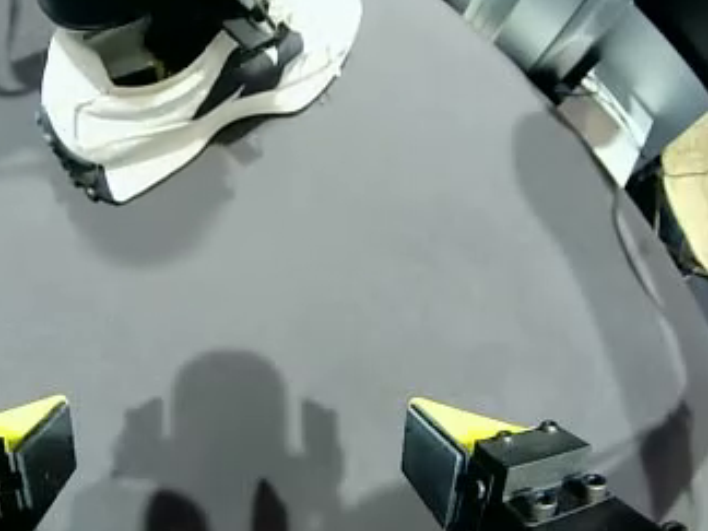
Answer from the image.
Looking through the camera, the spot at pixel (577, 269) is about 39.7 cm away.
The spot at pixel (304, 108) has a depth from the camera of 36.1 cm.
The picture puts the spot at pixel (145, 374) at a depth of 25.6 cm.
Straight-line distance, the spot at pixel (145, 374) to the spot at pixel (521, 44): 82.8 cm.
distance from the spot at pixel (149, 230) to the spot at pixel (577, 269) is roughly 36.5 cm
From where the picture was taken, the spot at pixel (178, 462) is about 24.5 cm away.
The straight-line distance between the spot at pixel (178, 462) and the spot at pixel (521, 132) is 41.6 cm.
